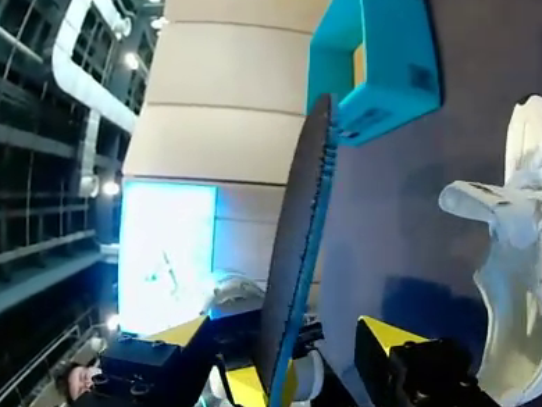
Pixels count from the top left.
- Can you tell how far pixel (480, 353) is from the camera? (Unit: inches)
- Pixel (480, 353) sits about 10.5 inches away.
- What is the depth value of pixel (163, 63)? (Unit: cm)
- Roughly 213.6 centimeters from the viewpoint.
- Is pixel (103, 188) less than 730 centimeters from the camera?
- Yep.
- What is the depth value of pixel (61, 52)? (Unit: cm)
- 342.3 centimeters from the camera.
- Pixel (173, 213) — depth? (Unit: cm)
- Looks like 183.0 centimeters.
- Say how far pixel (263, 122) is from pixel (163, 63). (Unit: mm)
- 1015 millimeters
